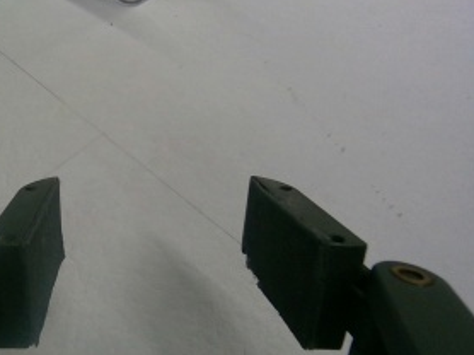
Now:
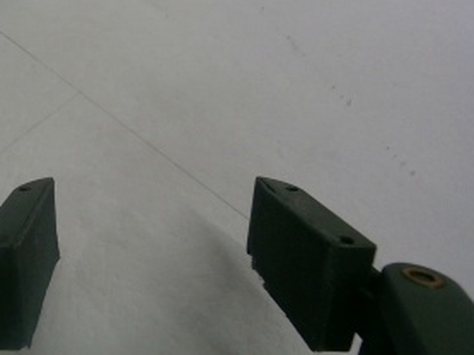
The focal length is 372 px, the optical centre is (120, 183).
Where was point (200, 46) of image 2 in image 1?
[210, 95]
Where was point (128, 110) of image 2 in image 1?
[145, 151]
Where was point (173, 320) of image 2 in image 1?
[183, 341]
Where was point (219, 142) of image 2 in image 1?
[226, 182]
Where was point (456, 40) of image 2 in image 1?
[439, 95]
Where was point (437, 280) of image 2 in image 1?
on the gripper
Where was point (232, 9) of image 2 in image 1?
[239, 61]
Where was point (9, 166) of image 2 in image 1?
hidden
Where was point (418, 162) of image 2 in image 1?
[405, 206]
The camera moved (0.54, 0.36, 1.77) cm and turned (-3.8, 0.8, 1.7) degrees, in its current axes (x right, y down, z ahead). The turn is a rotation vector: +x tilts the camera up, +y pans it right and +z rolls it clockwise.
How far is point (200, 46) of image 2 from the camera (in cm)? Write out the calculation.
Same point in image 1: (210, 95)
Lens distortion: small
Without the rotation = (210, 95) rotated by (3.8, -0.8, -1.7) degrees = (203, 66)
Parallax in y = 66 − 46 = 20 px
Pixels from centre = 66 − 183 = -117 px
Depth = (focal length × move down − pixels from centre × move ahead) / parallax = (372 × 0.36 − (-117) × 1.77) / 20 = (133.92 − (-207.09)) / 20 = 341.01 / 20 = 17.1 cm
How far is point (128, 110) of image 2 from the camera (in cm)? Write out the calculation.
Same point in image 1: (145, 151)
Lens distortion: small
Without the rotation = (145, 151) rotated by (3.8, -0.8, -1.7) degrees = (139, 125)
Parallax in y = 125 − 110 = 15 px
Pixels from centre = 125 − 183 = -58 px
Depth = (focal length × move down − pixels from centre × move ahead) / parallax = (372 × 0.36 − (-58) × 1.77) / 15 = (133.92 − (-102.66)) / 15 = 236.58 / 15 = 15.8 cm
